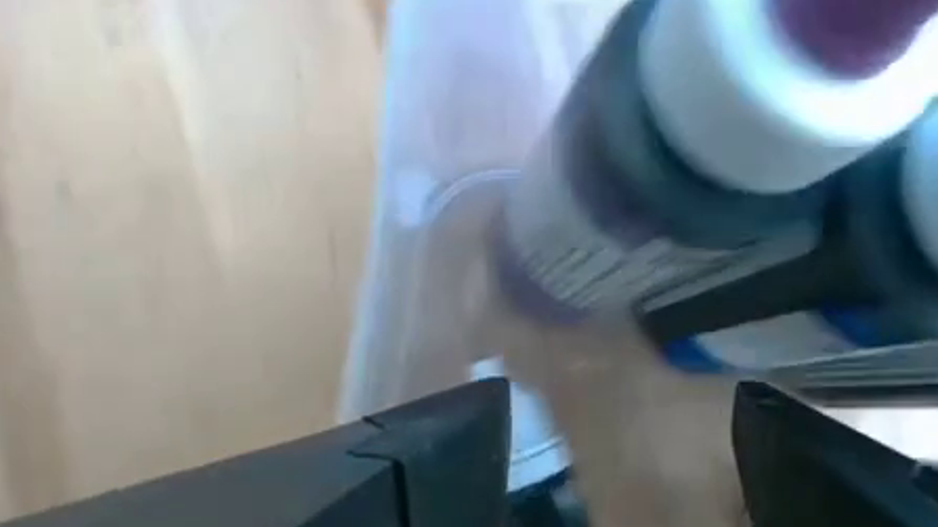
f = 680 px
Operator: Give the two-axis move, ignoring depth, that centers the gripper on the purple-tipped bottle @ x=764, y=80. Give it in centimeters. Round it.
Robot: 1 centimeter right; 5 centimeters up.
